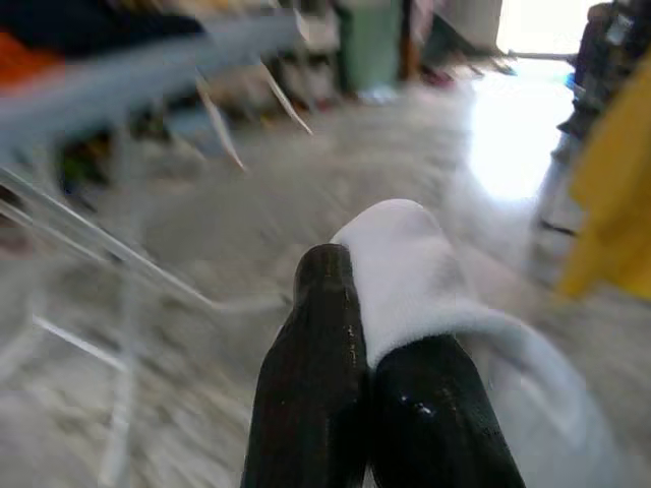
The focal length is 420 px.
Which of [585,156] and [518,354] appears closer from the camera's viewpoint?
[518,354]

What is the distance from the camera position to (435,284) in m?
0.071

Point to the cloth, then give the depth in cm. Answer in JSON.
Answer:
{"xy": [406, 275], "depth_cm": 7.4}

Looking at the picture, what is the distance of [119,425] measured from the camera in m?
0.823

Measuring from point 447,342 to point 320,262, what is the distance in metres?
0.033

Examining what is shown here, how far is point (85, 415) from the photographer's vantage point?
92.4 centimetres

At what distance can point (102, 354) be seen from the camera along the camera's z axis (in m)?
0.875

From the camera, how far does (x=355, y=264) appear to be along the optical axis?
8.6 centimetres

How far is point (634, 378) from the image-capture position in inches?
35.15

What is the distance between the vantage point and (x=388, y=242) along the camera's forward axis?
9.0cm

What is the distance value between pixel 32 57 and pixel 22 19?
0.123 feet

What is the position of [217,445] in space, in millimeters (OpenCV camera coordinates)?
(-232, 423, 853)

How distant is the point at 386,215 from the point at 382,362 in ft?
0.165

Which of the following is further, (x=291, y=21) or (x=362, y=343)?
(x=291, y=21)

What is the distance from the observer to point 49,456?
33.88 inches

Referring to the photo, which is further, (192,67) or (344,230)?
(192,67)

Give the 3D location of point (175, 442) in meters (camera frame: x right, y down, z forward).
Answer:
(-0.323, 0.423, 0.867)

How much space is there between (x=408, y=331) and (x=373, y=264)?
0.022m
